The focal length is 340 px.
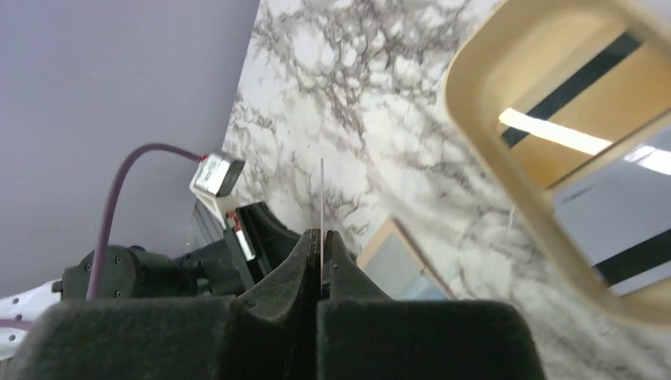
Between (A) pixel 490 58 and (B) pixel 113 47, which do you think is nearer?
(A) pixel 490 58

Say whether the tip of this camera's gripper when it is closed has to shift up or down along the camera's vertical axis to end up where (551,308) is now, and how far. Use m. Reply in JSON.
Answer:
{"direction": "down", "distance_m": 0.055}

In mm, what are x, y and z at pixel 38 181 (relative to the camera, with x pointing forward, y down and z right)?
(582, -18, -513)

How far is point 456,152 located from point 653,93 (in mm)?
121

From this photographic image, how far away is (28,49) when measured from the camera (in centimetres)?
49.8

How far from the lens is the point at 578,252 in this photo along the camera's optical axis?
195 mm

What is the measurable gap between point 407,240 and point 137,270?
0.22 m

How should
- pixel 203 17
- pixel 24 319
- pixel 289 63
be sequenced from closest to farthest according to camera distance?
pixel 24 319 < pixel 289 63 < pixel 203 17

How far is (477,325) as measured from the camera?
3.2 cm

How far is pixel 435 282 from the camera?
0.930ft

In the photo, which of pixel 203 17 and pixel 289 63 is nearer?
pixel 289 63

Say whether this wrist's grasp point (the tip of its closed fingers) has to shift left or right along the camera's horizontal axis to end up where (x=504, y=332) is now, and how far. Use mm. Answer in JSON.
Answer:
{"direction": "right", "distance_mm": 21}

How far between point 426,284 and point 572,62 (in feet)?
0.63

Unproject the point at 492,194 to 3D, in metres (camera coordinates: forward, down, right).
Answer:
(0.250, 0.002, 0.114)

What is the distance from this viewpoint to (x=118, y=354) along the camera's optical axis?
31mm

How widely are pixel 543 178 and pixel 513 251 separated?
55mm

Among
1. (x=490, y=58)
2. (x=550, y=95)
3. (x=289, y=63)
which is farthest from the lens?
(x=289, y=63)

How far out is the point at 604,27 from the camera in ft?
0.65

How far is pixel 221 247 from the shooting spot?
33.8 cm

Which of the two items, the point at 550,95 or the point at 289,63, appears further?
the point at 289,63

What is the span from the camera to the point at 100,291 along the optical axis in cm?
26.7

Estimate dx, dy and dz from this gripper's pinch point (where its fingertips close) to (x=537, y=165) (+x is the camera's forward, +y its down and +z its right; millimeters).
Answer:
(69, -36, 134)

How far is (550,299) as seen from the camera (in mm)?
217

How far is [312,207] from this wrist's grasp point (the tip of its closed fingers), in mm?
276

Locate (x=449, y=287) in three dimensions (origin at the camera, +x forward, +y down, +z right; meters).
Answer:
(0.274, 0.076, 0.089)

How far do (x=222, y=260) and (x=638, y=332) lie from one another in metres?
0.31

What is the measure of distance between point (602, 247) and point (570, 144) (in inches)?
2.46
